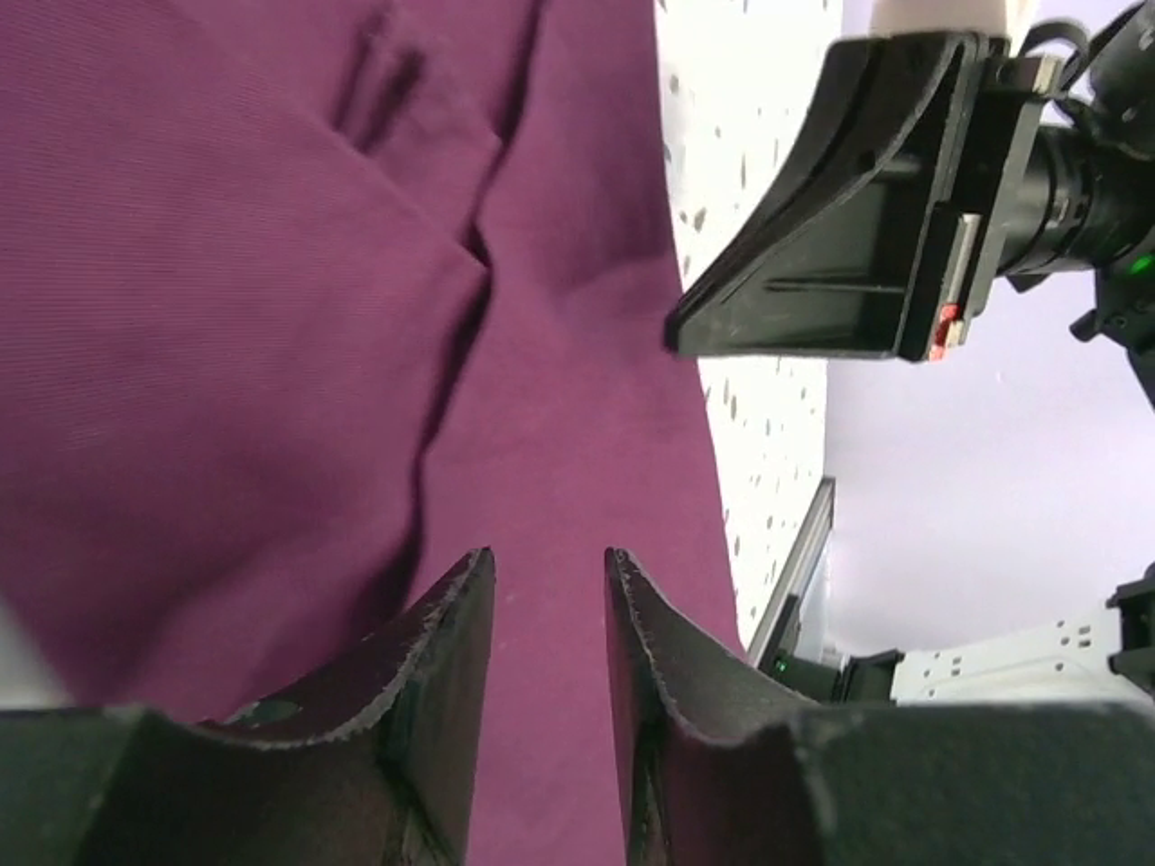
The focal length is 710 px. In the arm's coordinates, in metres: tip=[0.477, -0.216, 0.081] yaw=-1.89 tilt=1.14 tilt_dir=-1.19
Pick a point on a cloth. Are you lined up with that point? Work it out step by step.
Cloth: pixel (338, 269)
Going straight down, the gripper lands at: (384, 515)
Gap right in the image ≈ -0.009 m
Gap up in the image ≈ 0.058 m
Image right, in the arm's axes = (cos(yaw), sin(yaw)) = (cos(-1.89), sin(-1.89)) = (-0.314, -0.949)
Image up, in the arm's axes = (-sin(yaw), cos(yaw)) = (0.949, -0.314)
Move = gap right * image right + gap up * image up = -0.009 * (-0.314, -0.949) + 0.058 * (0.949, -0.314) = (0.058, -0.010) m
Goal = tip + move = (0.477, -0.216) + (0.058, -0.010) = (0.535, -0.226) m
Distance to move = sqrt(0.058^2 + (-0.010)^2) = 0.059 m
Lined up (within 0.02 m)? 0.059 >= 0.02, so no
